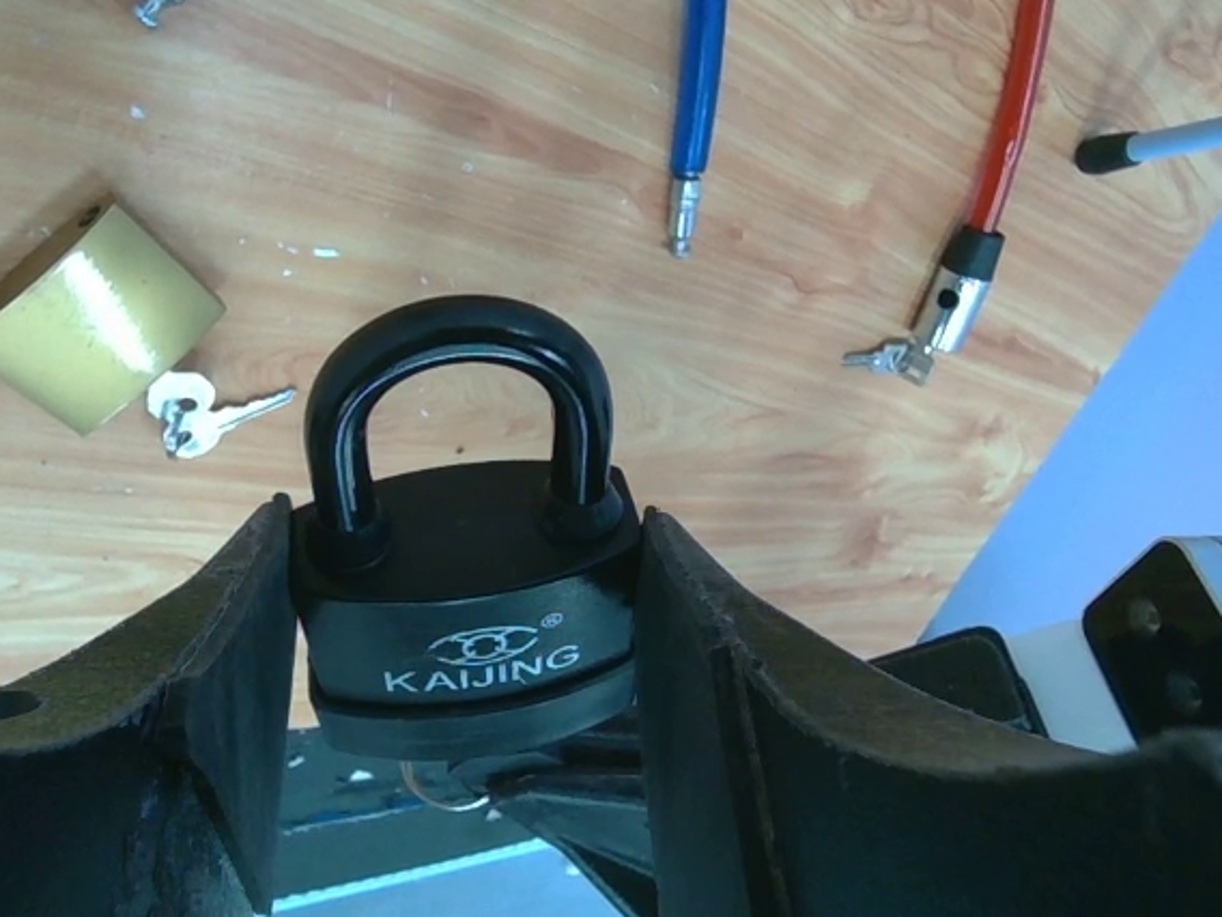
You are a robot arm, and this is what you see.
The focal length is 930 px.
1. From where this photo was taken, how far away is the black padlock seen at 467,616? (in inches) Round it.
5 in
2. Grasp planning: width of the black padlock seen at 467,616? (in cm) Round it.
5 cm
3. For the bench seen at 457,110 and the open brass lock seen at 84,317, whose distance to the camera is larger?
The bench
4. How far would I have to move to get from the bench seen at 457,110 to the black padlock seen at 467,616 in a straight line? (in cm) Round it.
20 cm
